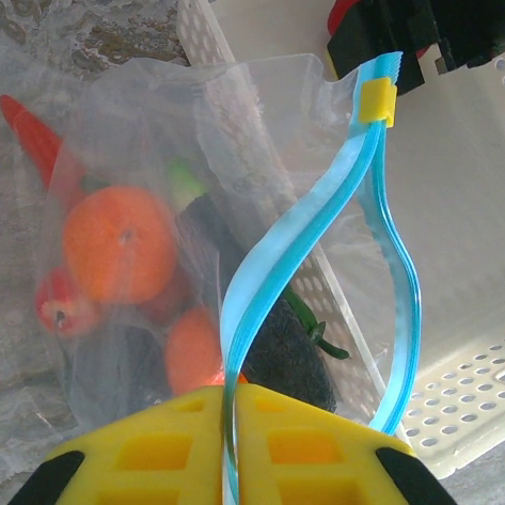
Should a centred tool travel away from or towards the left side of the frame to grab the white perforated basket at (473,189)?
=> away from
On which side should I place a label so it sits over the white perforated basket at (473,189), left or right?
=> right
